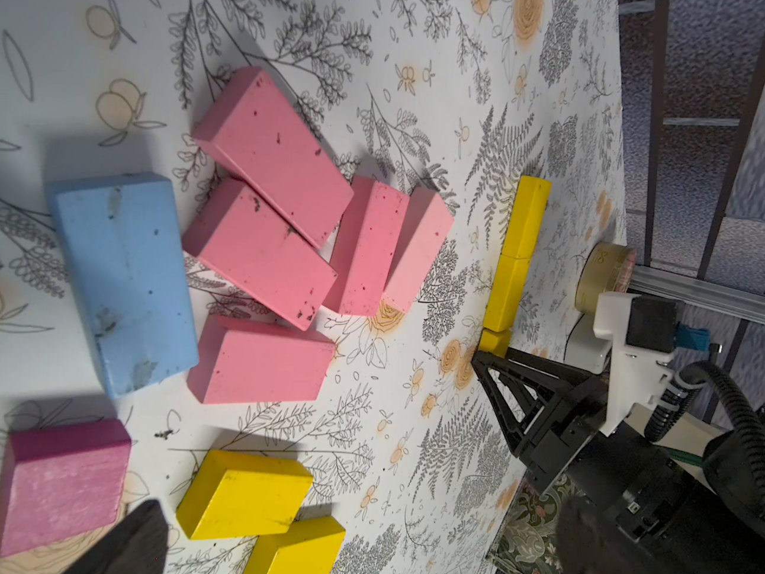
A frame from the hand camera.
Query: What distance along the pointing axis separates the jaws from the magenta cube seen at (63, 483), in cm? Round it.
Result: 2
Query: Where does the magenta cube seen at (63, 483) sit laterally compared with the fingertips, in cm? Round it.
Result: left: 9
